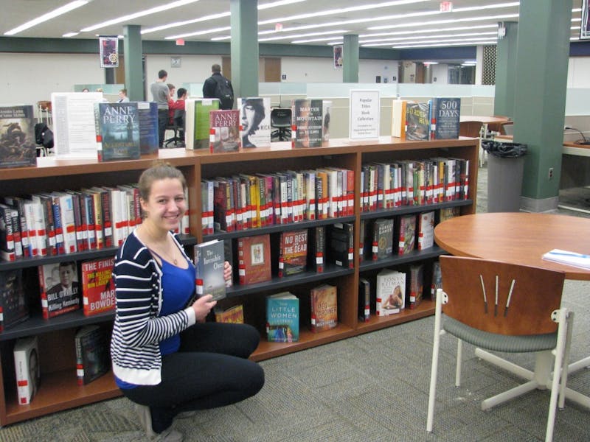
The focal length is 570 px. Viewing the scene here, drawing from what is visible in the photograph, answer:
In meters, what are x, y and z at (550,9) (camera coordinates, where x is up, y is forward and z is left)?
(2.25, 6.03, -2.72)

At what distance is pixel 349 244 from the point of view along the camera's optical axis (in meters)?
3.15

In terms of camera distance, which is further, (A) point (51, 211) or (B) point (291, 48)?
(B) point (291, 48)

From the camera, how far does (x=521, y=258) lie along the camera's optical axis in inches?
86.2

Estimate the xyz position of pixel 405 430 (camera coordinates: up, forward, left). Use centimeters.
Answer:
(-84, 228, -45)

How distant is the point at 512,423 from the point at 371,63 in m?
22.9

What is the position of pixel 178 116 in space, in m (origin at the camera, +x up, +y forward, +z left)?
(1.94, 10.44, 2.14)

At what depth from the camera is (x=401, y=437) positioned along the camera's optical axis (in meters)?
2.24

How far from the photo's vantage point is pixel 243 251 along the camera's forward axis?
115 inches

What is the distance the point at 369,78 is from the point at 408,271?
21.3 metres

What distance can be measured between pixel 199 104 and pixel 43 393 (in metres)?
1.49

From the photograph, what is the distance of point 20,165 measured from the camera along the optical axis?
225 centimetres

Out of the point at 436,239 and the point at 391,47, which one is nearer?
the point at 436,239

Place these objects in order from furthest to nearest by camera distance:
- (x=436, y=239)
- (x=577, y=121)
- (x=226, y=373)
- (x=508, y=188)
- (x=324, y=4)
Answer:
(x=324, y=4) → (x=577, y=121) → (x=508, y=188) → (x=436, y=239) → (x=226, y=373)

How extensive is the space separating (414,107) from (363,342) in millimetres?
1407

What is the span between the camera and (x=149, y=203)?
202 cm

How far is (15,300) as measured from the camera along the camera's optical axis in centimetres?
235

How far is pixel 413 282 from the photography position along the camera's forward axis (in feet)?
11.5

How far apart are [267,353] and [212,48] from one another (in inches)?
741

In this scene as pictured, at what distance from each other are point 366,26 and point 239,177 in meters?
13.5

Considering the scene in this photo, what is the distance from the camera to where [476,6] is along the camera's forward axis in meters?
11.5

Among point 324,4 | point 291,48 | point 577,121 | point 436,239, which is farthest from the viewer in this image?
point 291,48
